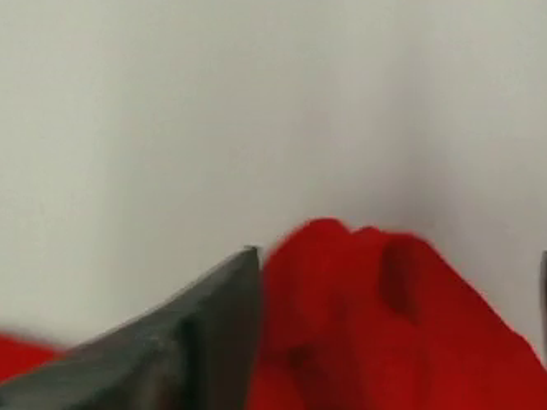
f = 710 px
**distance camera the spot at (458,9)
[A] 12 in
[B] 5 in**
A

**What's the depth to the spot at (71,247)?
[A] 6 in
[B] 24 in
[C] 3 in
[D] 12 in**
D

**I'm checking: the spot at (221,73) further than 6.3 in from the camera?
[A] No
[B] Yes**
B

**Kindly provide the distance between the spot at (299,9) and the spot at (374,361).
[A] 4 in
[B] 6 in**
B

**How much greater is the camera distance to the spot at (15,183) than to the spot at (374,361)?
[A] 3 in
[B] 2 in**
B

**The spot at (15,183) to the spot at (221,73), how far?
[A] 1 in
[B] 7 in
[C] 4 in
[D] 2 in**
C

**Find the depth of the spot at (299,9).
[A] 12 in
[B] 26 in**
A

